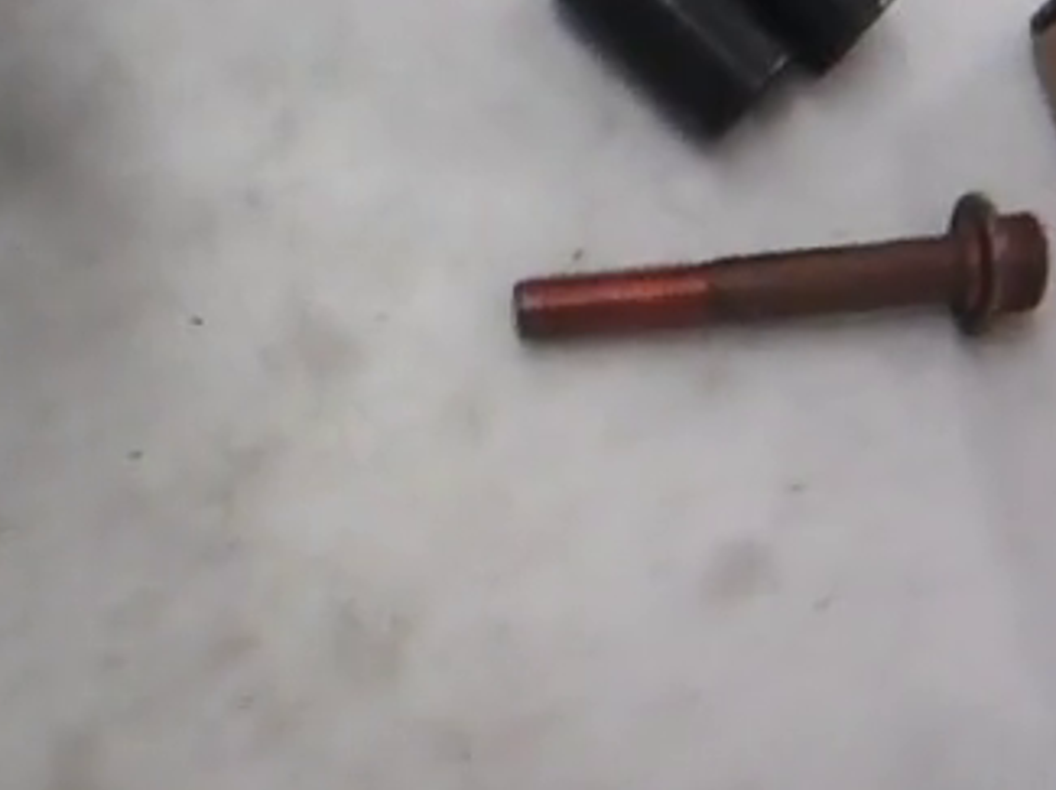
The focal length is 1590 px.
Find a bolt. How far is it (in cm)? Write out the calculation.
Location: (982, 268)
Endpoints: (592, 337), (1048, 250)
Apparent size = √((1048 − 592)² + (337 − 250)²) = 464 px
Physical size ≈ 6.4 cm
Depth = focal length × physical size / apparent size = 1590 × 6.4 / 464 = 21.9 cm
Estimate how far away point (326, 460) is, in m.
0.225
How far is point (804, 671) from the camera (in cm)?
23.1
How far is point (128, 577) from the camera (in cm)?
22.1
